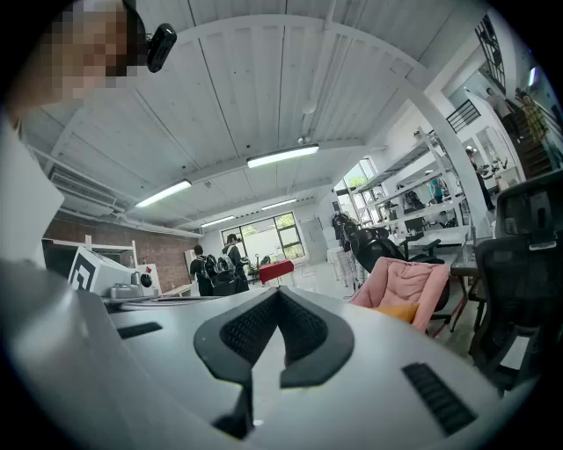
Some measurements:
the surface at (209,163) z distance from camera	203 cm
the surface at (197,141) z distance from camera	151 cm
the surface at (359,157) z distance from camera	280 cm
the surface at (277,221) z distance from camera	511 cm
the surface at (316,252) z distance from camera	491 cm
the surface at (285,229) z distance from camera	506 cm
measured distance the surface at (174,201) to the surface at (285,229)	372 cm
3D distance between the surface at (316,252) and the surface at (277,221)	193 cm
